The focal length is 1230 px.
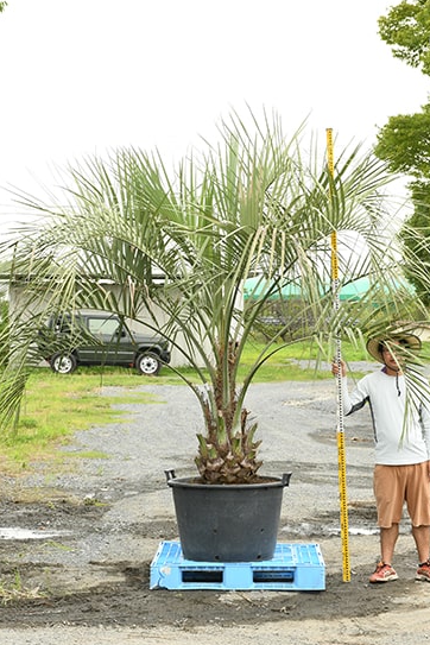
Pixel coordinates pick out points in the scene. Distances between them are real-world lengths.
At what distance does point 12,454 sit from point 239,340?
7.18 meters

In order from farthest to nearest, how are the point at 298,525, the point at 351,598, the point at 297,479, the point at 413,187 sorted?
the point at 413,187 → the point at 297,479 → the point at 298,525 → the point at 351,598

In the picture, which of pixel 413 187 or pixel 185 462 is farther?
pixel 413 187

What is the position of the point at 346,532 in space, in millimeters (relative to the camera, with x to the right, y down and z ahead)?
(903, 1447, 8460)

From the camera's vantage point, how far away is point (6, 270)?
8.54 meters

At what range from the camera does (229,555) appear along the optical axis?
8.47 m

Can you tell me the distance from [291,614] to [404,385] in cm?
190

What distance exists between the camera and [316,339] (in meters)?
7.48

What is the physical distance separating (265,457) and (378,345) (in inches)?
299

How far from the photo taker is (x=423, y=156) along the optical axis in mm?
28896

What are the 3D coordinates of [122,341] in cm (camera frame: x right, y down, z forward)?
(-268, 55, 3580)

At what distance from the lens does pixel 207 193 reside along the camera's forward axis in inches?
353

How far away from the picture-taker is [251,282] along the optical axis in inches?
514

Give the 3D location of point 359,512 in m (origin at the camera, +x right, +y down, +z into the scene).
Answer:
(1.33, 1.75, 11.35)

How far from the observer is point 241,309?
912cm

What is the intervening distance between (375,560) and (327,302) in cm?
213

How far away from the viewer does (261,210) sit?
8.30 meters

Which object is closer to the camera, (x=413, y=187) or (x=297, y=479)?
(x=297, y=479)

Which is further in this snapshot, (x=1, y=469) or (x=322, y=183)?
(x=1, y=469)

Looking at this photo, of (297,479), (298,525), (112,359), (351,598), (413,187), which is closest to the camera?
(351,598)

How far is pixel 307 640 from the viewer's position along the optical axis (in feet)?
22.3

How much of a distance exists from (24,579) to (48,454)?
283 inches

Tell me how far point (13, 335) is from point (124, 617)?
2337 millimetres
